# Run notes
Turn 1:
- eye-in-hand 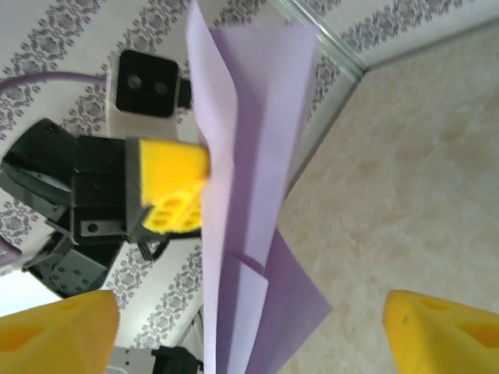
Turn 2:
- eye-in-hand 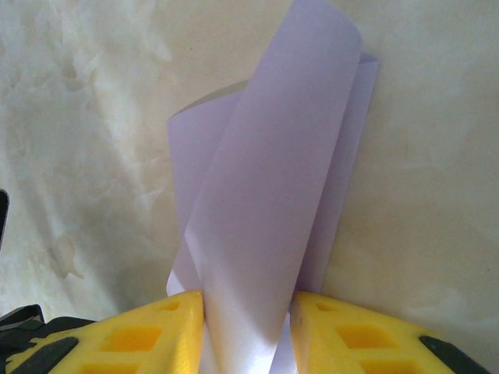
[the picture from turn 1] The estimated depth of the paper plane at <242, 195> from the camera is 12 centimeters.
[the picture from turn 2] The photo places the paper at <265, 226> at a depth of 9 centimeters.
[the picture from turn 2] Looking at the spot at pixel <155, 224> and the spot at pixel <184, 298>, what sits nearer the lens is the spot at pixel <184, 298>.
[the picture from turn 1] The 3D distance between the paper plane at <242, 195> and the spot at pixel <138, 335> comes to 79 centimeters.
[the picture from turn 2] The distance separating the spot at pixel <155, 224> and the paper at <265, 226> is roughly 6 centimeters.
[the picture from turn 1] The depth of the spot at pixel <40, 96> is 63 centimeters.
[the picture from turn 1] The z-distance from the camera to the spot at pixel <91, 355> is 8 centimeters.
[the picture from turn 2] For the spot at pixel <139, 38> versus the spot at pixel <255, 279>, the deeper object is the spot at pixel <139, 38>.
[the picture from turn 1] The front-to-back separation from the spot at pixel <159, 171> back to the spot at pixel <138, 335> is 62 centimeters.
